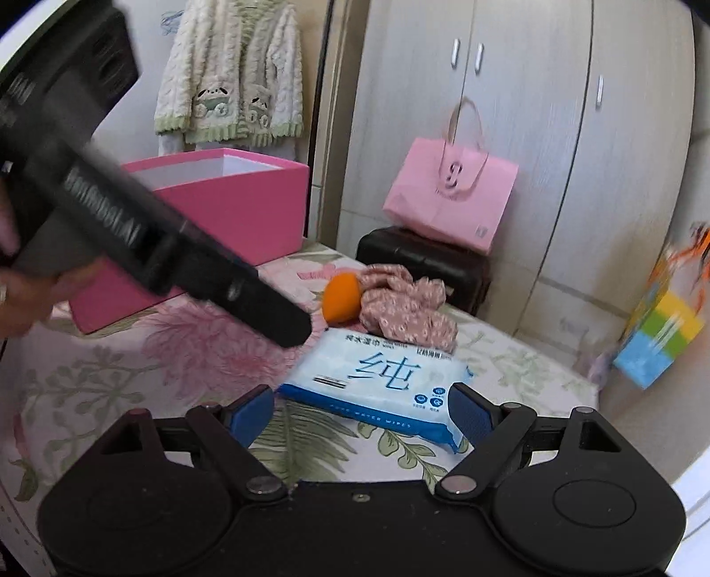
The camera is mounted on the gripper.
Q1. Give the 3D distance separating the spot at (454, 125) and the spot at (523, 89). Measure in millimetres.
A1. around 241 millimetres

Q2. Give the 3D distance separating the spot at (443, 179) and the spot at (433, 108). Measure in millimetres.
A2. around 249 millimetres

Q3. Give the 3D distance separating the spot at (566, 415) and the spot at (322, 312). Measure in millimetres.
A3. around 232 millimetres

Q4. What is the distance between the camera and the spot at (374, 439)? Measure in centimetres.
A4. around 19.5 centimetres

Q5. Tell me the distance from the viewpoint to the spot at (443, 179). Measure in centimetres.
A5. around 81.3 centimetres

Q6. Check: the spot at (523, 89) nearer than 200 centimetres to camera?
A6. yes

